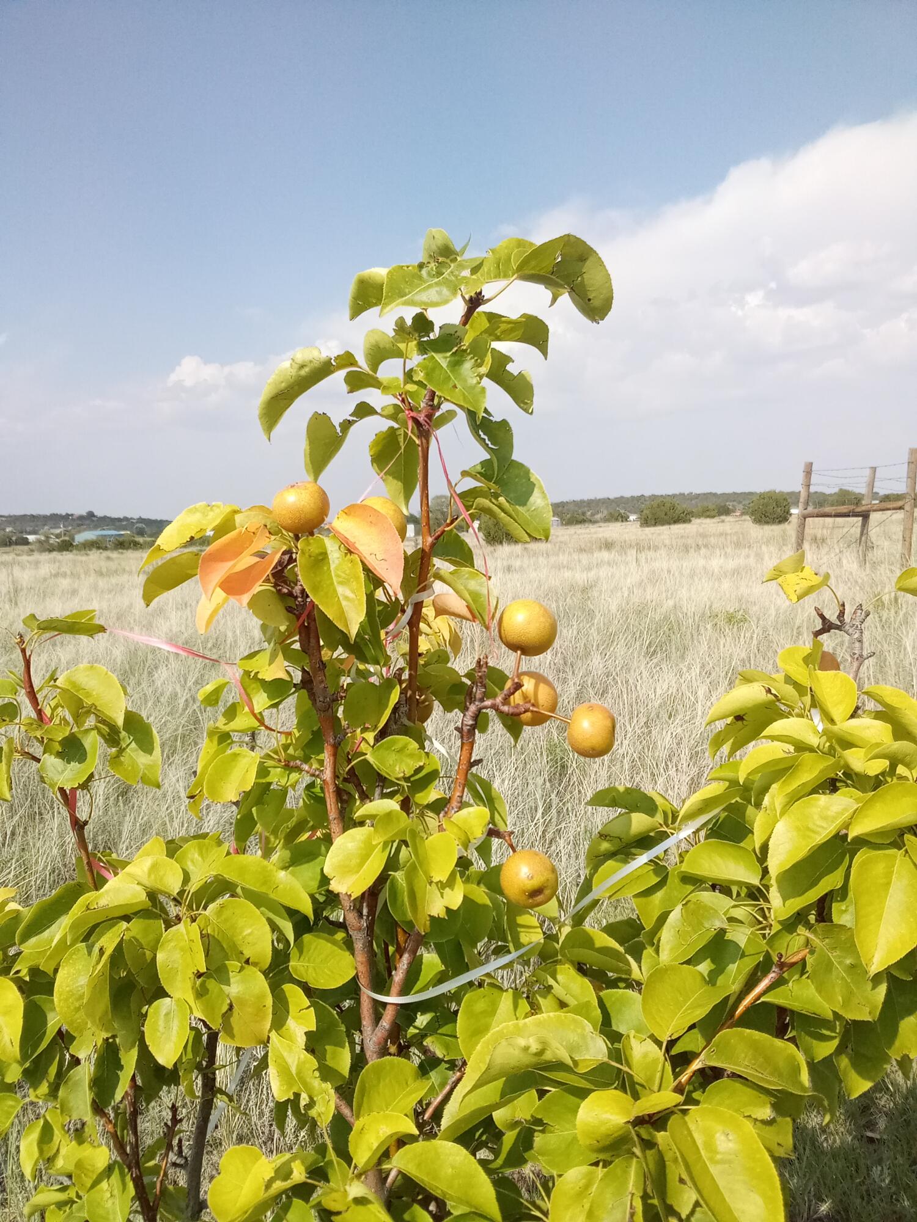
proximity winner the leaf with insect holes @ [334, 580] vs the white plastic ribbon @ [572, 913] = the leaf with insect holes
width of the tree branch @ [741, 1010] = 8 mm
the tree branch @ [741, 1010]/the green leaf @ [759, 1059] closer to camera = the green leaf
